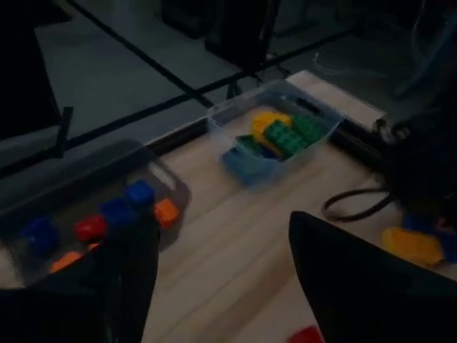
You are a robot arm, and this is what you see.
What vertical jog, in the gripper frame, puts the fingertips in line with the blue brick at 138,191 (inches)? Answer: Down: 4.4 inches
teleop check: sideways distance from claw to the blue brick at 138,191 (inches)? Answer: Left: 3.7 inches
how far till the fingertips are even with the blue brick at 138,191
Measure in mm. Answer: 297 millimeters
